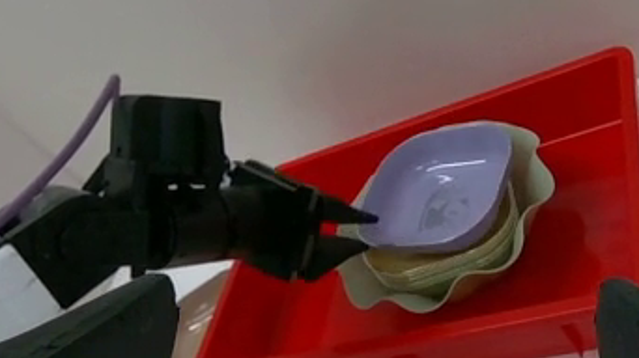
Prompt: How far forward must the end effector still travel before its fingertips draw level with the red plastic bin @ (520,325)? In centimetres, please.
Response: 19.0 cm.

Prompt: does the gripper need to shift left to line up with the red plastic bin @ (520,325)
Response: No.

